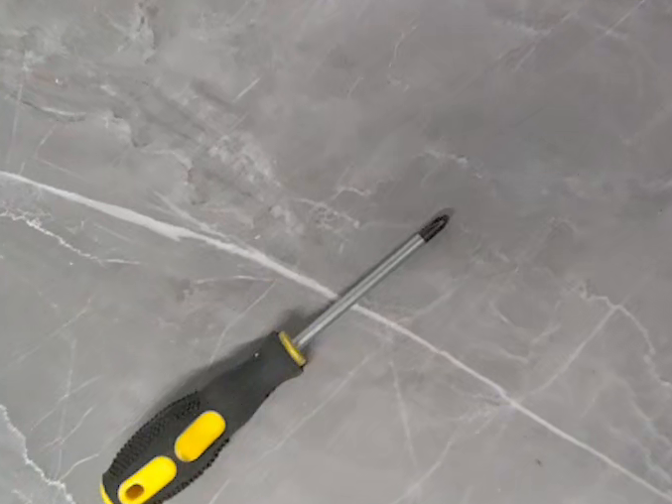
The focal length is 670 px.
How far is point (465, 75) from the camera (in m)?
0.271
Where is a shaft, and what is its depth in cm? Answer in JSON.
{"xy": [407, 248], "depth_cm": 25.6}
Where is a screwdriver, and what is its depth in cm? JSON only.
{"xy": [176, 446], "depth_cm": 23.5}
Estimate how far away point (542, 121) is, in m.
0.259
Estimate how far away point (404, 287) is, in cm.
25.5
